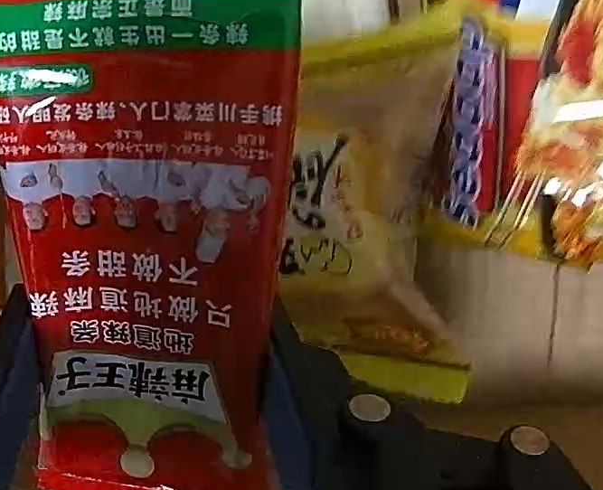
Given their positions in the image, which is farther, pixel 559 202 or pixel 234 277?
pixel 559 202

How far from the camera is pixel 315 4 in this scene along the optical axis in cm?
17.5

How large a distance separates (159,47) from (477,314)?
0.161 meters

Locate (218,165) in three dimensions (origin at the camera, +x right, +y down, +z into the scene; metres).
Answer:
(-0.012, -0.011, 0.080)

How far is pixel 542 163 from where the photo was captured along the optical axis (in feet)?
0.532

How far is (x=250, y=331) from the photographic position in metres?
0.095

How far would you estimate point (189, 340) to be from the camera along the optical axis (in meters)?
0.094

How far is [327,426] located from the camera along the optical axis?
82 millimetres

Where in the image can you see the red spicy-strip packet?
[146,195]

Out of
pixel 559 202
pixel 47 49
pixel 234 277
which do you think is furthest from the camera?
pixel 559 202

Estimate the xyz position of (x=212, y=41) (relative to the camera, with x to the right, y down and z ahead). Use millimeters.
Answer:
(-11, -27, 71)

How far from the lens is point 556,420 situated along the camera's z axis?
7.39 inches

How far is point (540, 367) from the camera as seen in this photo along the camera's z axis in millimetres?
194

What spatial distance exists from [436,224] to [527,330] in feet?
0.179

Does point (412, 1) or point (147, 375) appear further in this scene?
point (412, 1)

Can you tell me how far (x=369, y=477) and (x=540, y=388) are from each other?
15.0 centimetres

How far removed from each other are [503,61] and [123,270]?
0.438 ft

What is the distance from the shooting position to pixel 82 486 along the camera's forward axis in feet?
0.342
